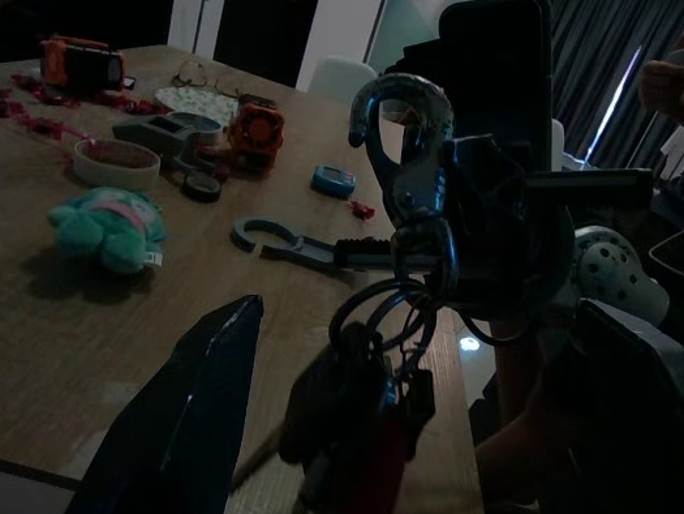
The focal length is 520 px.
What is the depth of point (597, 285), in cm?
30.8
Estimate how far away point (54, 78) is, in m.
0.659
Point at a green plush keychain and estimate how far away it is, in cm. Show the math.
Pixel: (114, 226)
Edge pixels: (56, 230), (163, 230)
Span in the image = 163 - 56 = 107 px
Actual span: about 8.0 cm
Distance from the camera = focal length * actual span / span in the image = 520 * 8.0 / 107 = 38.9 cm
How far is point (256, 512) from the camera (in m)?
0.260
